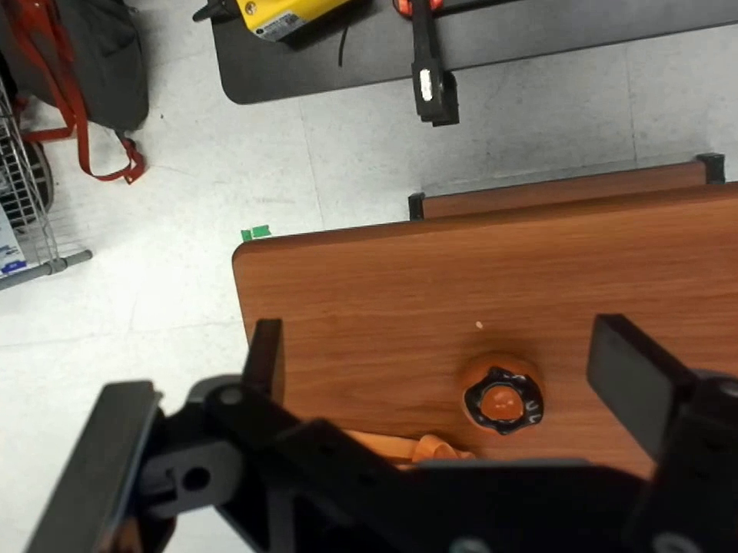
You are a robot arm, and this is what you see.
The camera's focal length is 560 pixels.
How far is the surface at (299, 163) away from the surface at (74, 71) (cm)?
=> 49.5 centimeters
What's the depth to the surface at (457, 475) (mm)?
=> 94 millimeters
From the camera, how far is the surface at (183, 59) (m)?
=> 1.235 meters
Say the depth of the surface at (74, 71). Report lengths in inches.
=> 44.6 inches
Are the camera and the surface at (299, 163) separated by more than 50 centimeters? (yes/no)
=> yes
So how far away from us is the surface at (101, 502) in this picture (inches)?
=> 3.3 inches
